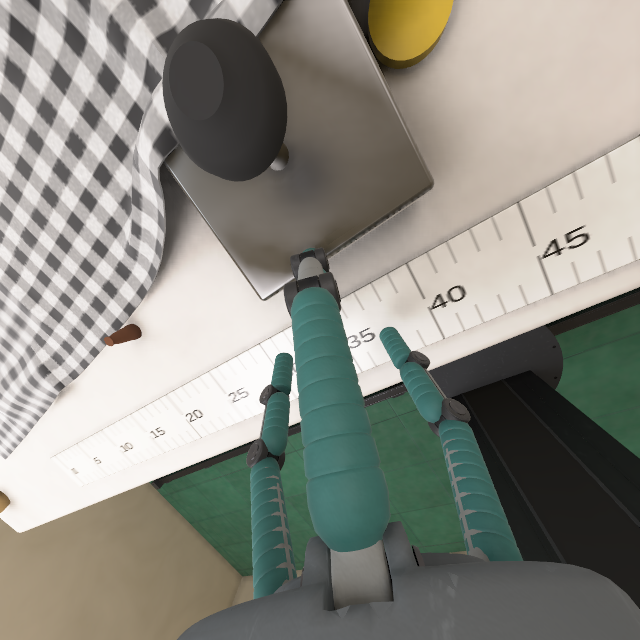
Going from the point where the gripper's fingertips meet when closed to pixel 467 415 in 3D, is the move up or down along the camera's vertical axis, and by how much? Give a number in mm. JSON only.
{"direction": "down", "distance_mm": 45}

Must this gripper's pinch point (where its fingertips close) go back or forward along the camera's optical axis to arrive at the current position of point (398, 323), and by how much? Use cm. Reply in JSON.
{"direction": "forward", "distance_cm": 3.6}

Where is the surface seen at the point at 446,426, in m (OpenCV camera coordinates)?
(0.065, 0.055, 0.116)

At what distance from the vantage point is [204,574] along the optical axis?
5.875 feet

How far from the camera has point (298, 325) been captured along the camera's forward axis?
65 mm

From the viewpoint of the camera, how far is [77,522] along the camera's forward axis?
140.6cm

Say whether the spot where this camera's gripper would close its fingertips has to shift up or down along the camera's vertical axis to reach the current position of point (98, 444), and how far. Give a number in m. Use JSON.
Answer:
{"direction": "down", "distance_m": 0.203}

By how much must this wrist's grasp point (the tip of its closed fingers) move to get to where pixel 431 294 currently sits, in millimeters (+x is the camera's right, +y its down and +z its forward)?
(90, -28, 21)

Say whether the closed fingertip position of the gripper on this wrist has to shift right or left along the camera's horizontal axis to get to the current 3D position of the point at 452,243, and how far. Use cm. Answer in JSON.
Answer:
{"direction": "right", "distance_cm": 9.9}

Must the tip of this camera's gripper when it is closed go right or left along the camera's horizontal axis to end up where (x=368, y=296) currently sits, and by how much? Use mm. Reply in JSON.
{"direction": "right", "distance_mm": 37}

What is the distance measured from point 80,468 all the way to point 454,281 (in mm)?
673

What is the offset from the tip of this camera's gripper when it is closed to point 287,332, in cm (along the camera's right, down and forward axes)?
(-4.2, 0.7, 6.2)

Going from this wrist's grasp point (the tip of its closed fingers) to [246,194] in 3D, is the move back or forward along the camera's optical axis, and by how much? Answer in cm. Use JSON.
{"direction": "back", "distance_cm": 2.4}

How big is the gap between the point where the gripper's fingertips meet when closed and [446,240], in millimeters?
118

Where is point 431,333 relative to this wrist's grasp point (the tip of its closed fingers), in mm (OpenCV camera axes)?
(95, 7, 33)

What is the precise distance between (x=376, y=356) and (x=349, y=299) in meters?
0.064

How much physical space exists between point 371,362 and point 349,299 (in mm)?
69

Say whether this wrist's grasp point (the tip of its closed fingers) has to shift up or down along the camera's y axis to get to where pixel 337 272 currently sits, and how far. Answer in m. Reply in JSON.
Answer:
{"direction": "up", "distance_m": 0.050}

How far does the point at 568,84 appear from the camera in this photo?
5.63 inches

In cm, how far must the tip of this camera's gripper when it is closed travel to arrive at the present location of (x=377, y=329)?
6.3
